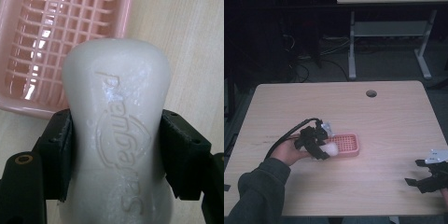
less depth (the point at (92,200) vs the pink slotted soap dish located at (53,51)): point at (92,200)
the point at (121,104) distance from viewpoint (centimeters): 7.3
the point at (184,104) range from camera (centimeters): 16.6
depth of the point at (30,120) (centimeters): 15.5
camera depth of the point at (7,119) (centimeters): 15.3
